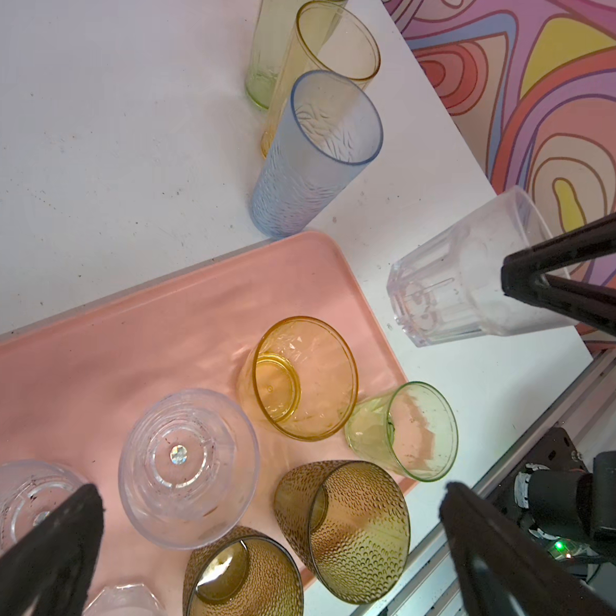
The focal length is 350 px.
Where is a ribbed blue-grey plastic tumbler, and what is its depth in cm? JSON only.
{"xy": [326, 94], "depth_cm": 29.4}
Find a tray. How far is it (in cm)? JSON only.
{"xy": [51, 393], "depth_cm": 26.9}
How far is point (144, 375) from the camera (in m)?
0.296
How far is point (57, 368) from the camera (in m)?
0.275
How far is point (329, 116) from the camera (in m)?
0.314
